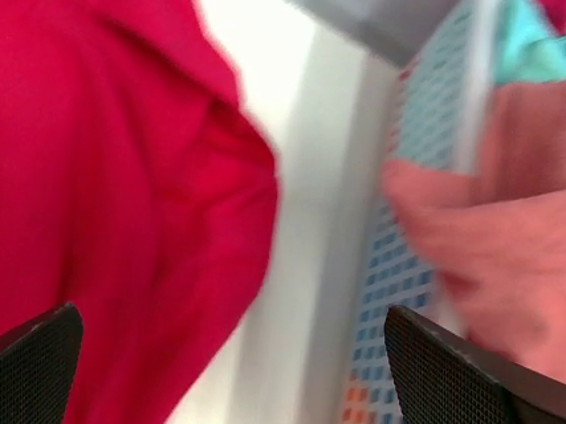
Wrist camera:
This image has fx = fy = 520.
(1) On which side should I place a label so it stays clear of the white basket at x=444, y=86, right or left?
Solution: left
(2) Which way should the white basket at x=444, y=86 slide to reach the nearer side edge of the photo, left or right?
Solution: right
